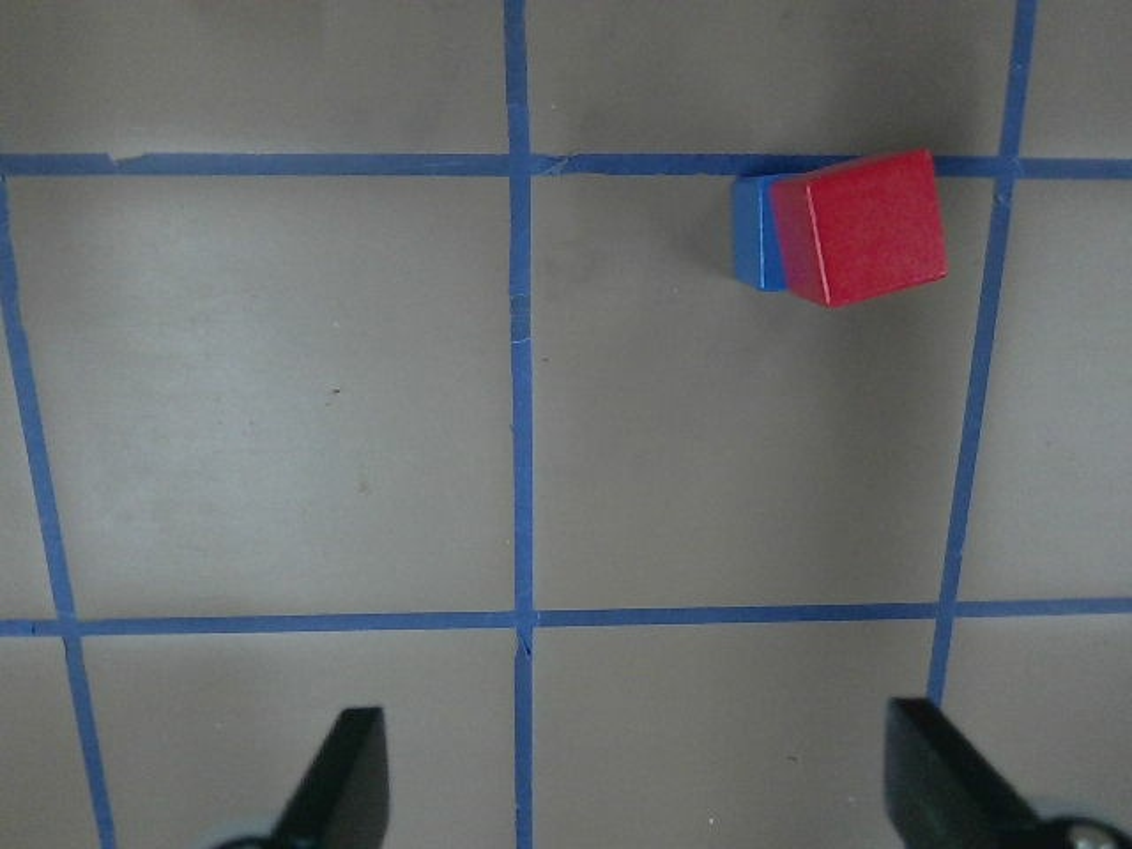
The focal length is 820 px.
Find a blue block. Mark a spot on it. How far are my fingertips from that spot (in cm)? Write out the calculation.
Where the fingertips would meet: pixel (630, 723), depth ≈ 16.0 cm
Blue block: pixel (752, 220), depth ≈ 36.5 cm
Ahead = object depth − fingertip depth = 36.5 − 16.0 = 20.5 cm
Right of the fingertips ≈ 7.0 cm
Down from the fingertips ≈ -15.0 cm
Total distance = √(ahead² + right² + down²) = √(20.5² + 7.0² + (-15.0)²) = 26.3 cm
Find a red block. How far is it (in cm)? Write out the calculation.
Pixel: (858, 221)
Opposite edges: (780, 246), (939, 214)
Apparent size = √((939 − 780)² + (246 − 214)²) = 162 px
Actual size ≈ 6.2 cm
Distance from the camera = focal length × actual size / apparent size = 820 × 6.2 / 162 = 31.4 cm
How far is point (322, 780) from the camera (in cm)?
12.0
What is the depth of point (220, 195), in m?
0.386
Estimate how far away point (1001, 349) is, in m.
0.425
